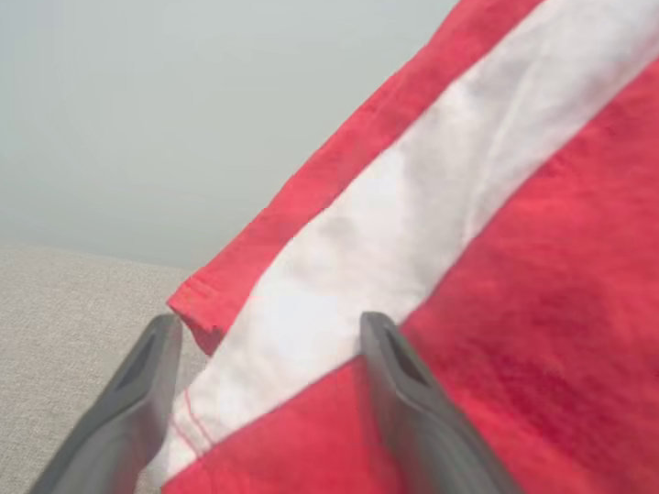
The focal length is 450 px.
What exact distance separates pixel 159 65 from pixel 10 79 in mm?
202

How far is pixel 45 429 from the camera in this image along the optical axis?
22.2cm

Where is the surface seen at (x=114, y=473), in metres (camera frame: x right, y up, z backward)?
(-0.033, -0.035, -0.065)

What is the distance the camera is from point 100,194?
0.659 meters

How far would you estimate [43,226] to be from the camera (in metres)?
0.660

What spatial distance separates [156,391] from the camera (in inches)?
3.16

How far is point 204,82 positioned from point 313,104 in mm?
158

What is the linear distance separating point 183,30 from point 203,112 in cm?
10.8

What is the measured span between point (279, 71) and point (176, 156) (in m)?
0.193

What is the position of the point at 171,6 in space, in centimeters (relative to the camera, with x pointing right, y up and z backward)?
(-20.7, 31.7, -58.7)

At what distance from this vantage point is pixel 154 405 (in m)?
0.079

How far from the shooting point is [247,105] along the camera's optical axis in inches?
25.87

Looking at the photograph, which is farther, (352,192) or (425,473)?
(352,192)

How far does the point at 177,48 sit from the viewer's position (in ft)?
1.992

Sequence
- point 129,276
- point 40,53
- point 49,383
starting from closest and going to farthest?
point 49,383, point 129,276, point 40,53

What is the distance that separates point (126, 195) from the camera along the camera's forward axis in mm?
669

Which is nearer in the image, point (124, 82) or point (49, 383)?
point (49, 383)

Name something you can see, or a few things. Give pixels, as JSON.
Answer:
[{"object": "garment", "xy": [609, 265]}]
